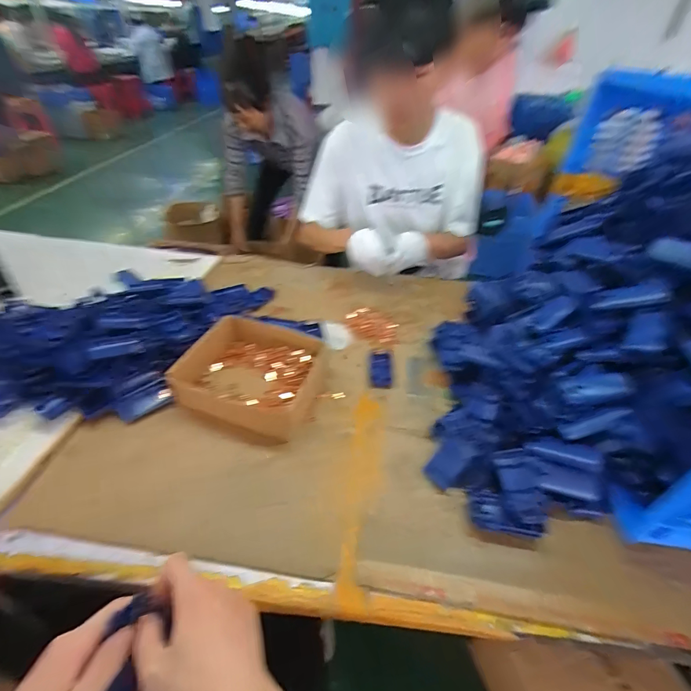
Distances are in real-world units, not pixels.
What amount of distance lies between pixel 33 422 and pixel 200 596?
44.6cm

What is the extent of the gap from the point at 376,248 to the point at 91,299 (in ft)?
1.950

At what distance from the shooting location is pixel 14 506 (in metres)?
0.489

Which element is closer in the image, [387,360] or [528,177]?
[387,360]

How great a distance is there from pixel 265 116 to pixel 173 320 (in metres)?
1.041

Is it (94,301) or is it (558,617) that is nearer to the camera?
(558,617)

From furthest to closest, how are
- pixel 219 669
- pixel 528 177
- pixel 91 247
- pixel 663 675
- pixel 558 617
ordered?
pixel 528 177 > pixel 91 247 > pixel 663 675 > pixel 558 617 > pixel 219 669

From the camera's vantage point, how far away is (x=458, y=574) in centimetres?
46.0

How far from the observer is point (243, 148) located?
63.57 inches

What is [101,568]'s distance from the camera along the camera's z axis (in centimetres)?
45.2

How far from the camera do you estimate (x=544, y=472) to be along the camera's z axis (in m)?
0.523

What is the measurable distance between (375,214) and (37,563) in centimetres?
96.1

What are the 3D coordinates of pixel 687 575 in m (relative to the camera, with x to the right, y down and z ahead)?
(0.426, 0.286, 0.466)

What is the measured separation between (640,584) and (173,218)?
2569 mm

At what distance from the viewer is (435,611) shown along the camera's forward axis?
0.432m

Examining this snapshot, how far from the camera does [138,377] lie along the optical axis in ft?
2.024

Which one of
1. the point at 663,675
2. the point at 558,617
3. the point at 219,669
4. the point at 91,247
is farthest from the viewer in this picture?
the point at 91,247

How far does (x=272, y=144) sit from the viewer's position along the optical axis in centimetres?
163.5

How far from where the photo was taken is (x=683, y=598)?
0.449m

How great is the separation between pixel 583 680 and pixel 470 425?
1.973ft

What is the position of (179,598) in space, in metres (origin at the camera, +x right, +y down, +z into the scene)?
(-0.135, 0.206, 0.305)

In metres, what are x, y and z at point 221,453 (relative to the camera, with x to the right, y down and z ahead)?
(-0.189, 0.164, 0.569)

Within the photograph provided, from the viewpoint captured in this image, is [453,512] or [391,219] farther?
[391,219]
